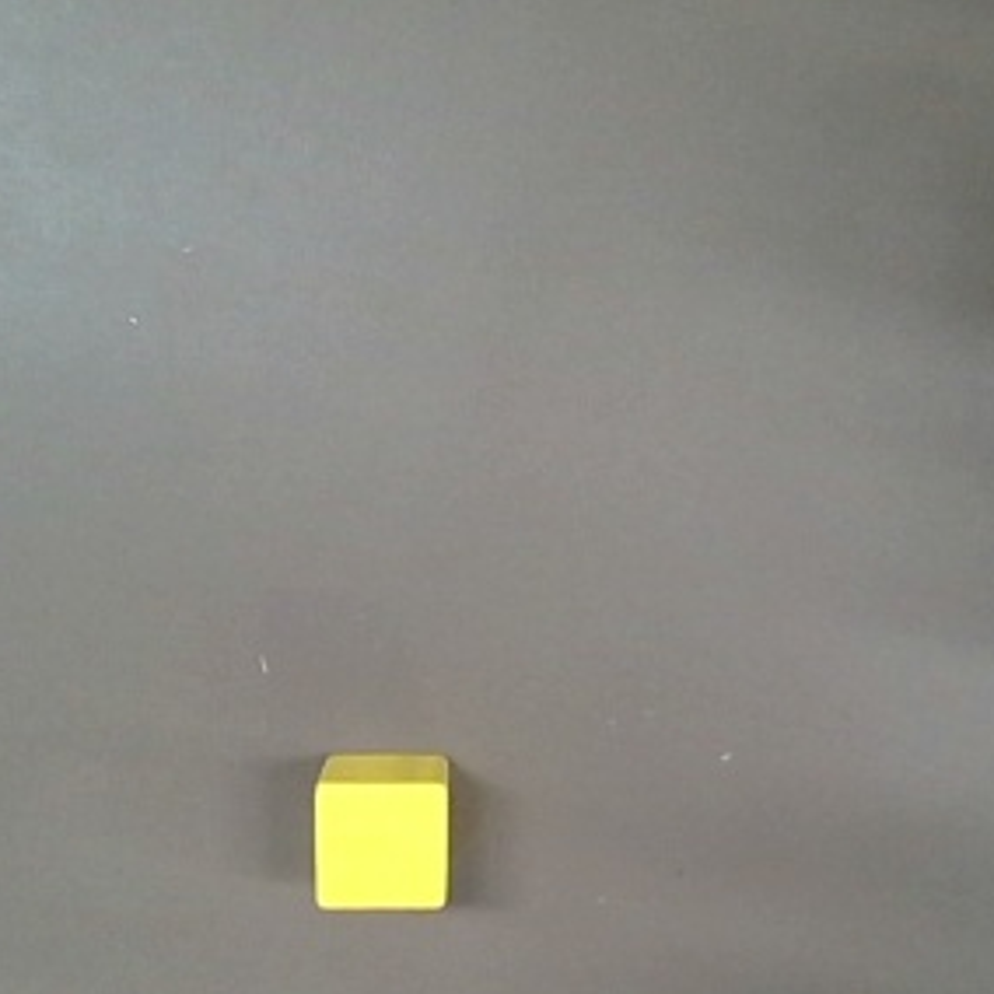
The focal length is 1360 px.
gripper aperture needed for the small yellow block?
4.9 cm wide.

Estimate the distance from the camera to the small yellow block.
The camera is 51.0 cm from the small yellow block.

